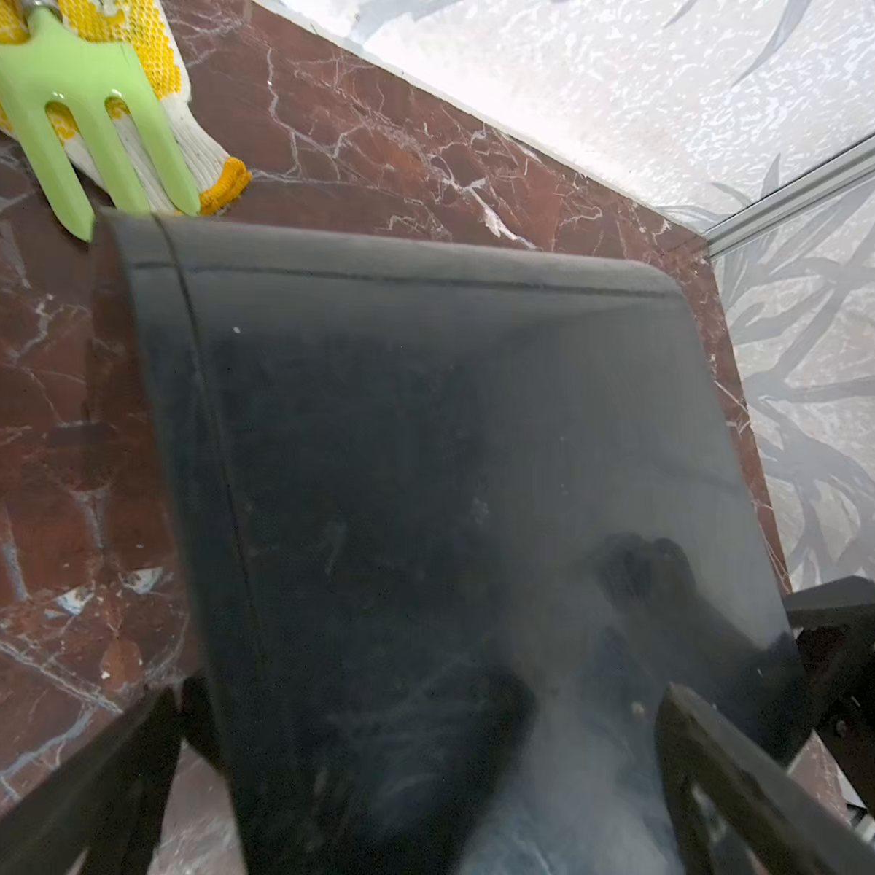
Going by the hand-eye camera, the hand must shift toward the green garden fork at (83, 113) up.
Counting only the direction the gripper points, the green garden fork at (83, 113) is ahead of the jaw tips by 0.224 m.
With respect to the fingers, the green garden fork at (83, 113) is located on the left.
